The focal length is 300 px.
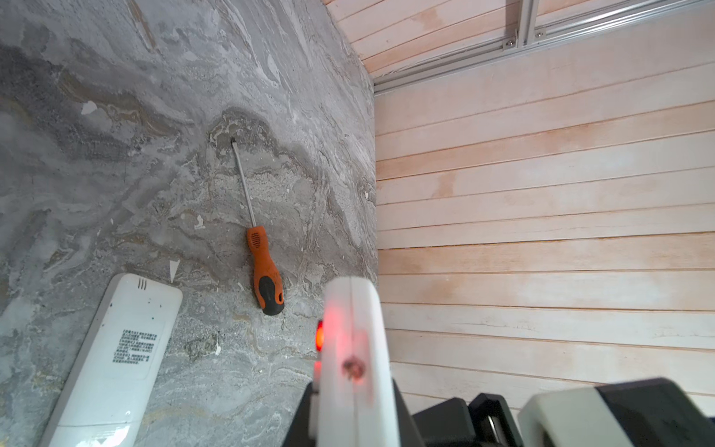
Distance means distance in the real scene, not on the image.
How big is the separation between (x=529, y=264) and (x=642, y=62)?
45.7cm

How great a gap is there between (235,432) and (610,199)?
2.593 feet

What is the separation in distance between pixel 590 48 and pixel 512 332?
62.6 centimetres

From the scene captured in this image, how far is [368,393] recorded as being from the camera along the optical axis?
65 mm

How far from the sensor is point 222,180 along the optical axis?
0.324 metres

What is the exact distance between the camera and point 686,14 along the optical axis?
24.68 inches

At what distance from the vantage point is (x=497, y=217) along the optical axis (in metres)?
0.732

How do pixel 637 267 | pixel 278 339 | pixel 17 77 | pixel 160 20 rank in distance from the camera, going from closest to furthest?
pixel 17 77 → pixel 160 20 → pixel 278 339 → pixel 637 267

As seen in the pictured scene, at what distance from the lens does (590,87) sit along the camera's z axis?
68.0 cm

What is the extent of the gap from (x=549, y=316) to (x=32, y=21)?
0.860 m

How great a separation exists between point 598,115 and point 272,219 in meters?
0.731

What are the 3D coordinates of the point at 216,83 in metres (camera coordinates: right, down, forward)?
(-0.156, -0.144, 0.325)

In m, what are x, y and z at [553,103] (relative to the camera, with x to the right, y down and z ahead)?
(0.453, -0.260, 0.706)

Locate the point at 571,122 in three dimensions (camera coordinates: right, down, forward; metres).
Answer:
(0.483, -0.214, 0.690)

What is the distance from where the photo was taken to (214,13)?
0.331m

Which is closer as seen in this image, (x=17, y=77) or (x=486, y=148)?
(x=17, y=77)

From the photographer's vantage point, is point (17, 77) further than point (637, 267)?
No

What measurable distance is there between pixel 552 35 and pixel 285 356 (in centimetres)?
83.8

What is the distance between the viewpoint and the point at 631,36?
0.659 metres

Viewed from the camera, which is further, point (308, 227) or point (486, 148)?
point (486, 148)

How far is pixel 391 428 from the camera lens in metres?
0.061

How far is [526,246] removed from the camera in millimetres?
702

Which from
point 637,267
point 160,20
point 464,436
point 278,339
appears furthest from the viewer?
point 637,267
